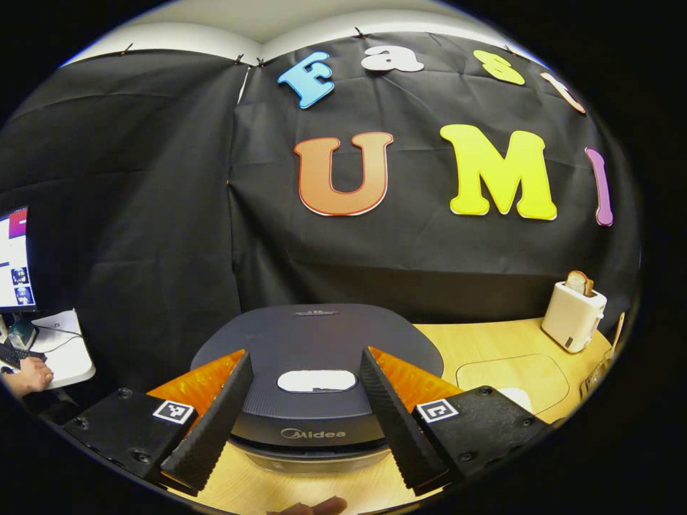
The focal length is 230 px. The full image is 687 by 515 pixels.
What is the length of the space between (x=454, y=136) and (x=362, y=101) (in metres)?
0.313

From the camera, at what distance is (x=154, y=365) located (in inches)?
21.22

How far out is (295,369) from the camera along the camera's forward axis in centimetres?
15.5

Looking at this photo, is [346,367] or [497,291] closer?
[346,367]

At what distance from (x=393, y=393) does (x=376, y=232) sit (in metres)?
0.521

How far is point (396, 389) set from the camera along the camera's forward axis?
98mm

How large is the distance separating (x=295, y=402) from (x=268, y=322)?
13.6 cm

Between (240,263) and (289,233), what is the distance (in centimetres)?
23.6

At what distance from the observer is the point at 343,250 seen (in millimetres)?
613

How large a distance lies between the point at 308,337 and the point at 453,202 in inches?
19.83

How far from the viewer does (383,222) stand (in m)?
0.580

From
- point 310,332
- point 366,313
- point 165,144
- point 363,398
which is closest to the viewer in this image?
point 363,398

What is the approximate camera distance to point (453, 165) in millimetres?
493

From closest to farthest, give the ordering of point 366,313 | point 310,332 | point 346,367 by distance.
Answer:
point 346,367
point 310,332
point 366,313

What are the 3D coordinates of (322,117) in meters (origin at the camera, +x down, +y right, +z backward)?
(-0.520, -0.051, -0.611)

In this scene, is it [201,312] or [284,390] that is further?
[201,312]

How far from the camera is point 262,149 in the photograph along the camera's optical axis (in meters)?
0.663

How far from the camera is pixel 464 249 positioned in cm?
52.6

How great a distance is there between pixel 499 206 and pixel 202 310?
982 mm

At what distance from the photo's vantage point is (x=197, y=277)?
0.648 meters

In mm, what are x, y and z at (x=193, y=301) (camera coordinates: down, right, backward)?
(174, -509, -643)

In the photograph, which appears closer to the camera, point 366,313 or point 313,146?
point 366,313

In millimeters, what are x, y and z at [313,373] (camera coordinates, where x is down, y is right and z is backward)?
(100, -20, -152)
